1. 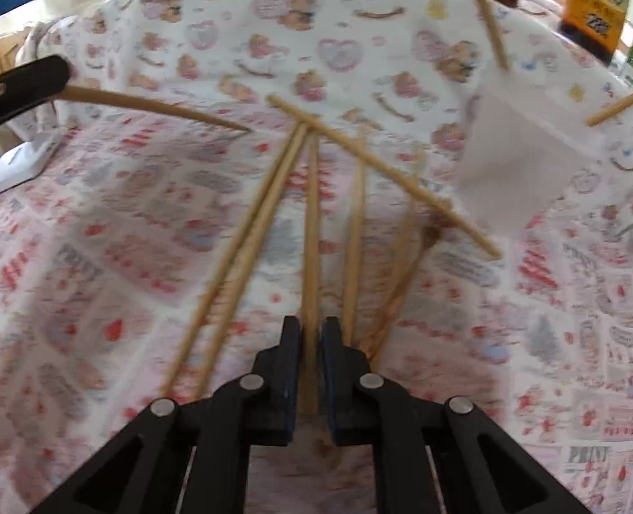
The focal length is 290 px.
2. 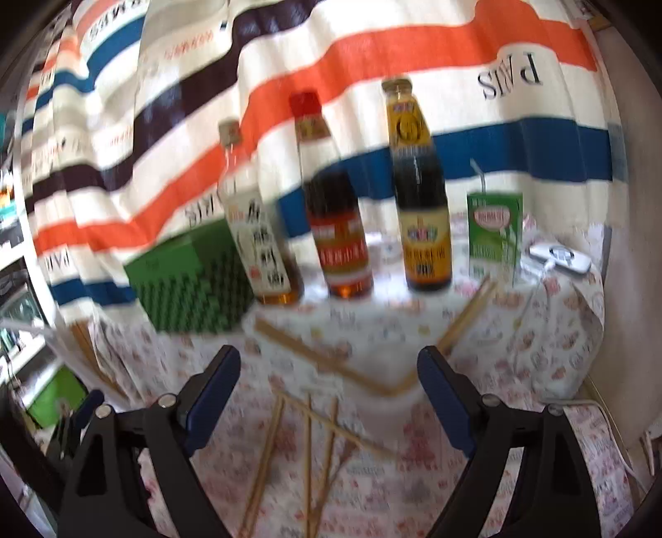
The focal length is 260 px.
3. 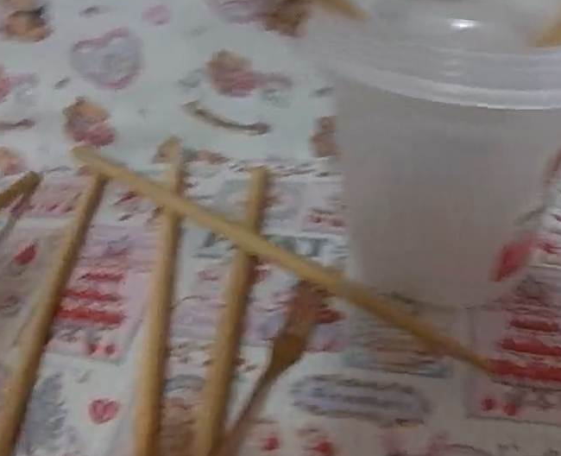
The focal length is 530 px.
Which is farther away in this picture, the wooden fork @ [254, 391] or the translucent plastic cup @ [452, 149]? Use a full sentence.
Comparing the wooden fork @ [254, 391] with the translucent plastic cup @ [452, 149], the object at greater depth is the wooden fork.
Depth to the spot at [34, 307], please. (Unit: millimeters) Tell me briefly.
The scene depth at the spot at [34, 307] is 207 mm.
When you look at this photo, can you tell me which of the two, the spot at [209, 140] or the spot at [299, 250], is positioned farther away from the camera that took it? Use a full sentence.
Comparing how far the spot at [209, 140] and the spot at [299, 250] are from the camera, the farther is the spot at [209, 140].
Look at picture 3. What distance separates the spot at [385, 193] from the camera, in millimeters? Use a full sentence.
Relative to the camera, the spot at [385, 193] sits at a depth of 166 mm.
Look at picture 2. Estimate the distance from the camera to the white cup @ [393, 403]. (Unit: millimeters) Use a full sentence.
Relative to the camera, the white cup @ [393, 403] sits at a depth of 301 mm.
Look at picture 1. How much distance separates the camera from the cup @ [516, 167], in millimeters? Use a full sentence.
The camera sees the cup @ [516, 167] at a depth of 137 mm.
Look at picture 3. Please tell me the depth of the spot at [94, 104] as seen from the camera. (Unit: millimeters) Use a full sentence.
The spot at [94, 104] has a depth from the camera of 256 mm.
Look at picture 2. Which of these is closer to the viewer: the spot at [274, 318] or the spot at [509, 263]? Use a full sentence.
Comparing the spot at [274, 318] with the spot at [509, 263], the nearer to the camera is the spot at [509, 263].
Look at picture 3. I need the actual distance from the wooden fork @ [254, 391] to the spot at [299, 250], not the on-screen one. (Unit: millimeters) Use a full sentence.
distance from the wooden fork @ [254, 391] to the spot at [299, 250] is roughly 69 mm
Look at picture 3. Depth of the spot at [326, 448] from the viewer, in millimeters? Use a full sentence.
Along the camera's viewing axis, the spot at [326, 448] is 149 mm out.
